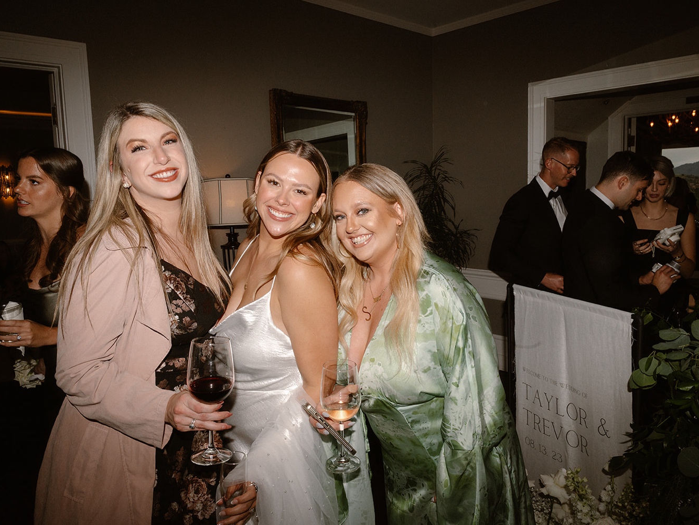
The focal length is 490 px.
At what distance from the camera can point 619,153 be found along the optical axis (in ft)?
9.77

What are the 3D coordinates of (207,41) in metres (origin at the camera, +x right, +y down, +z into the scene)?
(-1.13, -1.77, 3.93)

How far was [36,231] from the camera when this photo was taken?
264 centimetres

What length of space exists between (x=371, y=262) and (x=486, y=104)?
4002mm

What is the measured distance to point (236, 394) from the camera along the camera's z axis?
1.78 metres

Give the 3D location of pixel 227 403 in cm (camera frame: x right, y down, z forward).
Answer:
(-45, 52, 182)

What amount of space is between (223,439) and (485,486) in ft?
3.15

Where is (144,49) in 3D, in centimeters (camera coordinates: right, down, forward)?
(-149, -156, 360)

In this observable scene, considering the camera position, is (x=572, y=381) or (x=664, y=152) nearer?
(x=572, y=381)

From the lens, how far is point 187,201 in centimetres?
180

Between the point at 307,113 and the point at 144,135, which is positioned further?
the point at 307,113

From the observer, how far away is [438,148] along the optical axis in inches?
225

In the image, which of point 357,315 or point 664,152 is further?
point 664,152

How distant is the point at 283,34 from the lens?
4407 millimetres

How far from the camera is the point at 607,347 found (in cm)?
199

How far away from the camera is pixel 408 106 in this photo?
18.0ft

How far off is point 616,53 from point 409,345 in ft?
12.9

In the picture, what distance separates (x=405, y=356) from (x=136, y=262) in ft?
2.97

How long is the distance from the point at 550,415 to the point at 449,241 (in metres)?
3.13

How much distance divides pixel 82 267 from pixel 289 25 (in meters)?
3.73

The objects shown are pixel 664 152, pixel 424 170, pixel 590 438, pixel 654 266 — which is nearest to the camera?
pixel 590 438

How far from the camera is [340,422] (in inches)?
59.4

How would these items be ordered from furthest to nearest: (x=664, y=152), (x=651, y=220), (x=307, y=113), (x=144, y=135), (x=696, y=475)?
1. (x=664, y=152)
2. (x=307, y=113)
3. (x=651, y=220)
4. (x=144, y=135)
5. (x=696, y=475)
